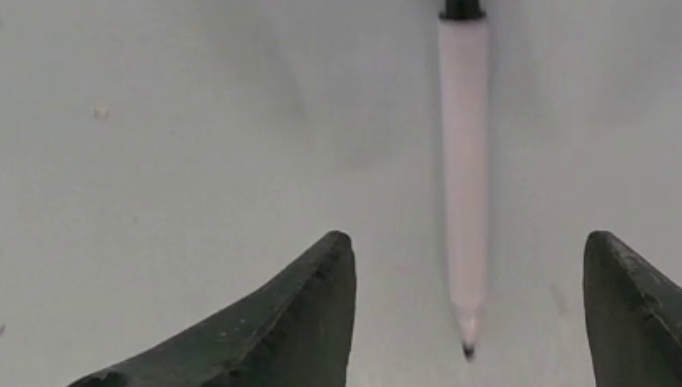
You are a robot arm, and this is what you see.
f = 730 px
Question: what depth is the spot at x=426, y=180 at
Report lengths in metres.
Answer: 0.166 m

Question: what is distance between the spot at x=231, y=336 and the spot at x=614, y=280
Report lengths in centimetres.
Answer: 5.6 cm

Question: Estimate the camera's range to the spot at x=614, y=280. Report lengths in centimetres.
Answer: 10.7 cm

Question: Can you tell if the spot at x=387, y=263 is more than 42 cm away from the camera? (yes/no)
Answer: No

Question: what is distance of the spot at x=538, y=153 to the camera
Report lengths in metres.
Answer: 0.162 m

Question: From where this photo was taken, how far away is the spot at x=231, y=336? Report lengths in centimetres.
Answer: 9.5 cm

